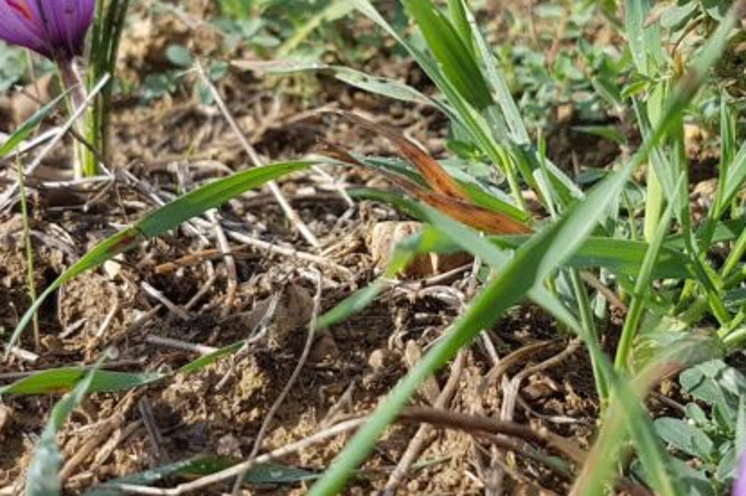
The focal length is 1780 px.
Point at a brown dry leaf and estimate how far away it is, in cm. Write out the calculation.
Pixel: (432, 184)
Opposite edges: (347, 114), (527, 234)
Span in the image = sqrt((527 - 347)^2 + (234 - 114)^2) = 216 px
Physical span ≈ 4.4 cm
Depth = focal length * physical span / span in the image = 1780 * 4.4 / 216 = 36.3 cm
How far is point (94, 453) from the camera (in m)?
0.341
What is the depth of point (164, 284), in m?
0.391
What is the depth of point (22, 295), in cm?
39.1
